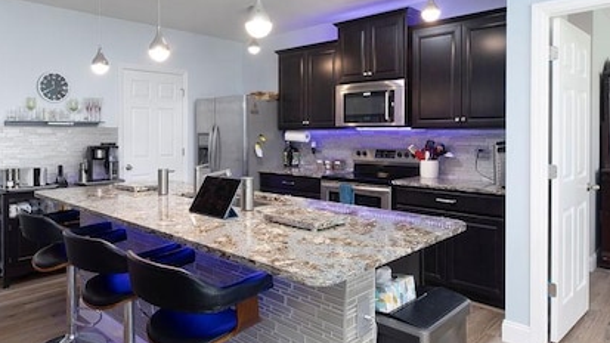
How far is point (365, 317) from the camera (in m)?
1.680
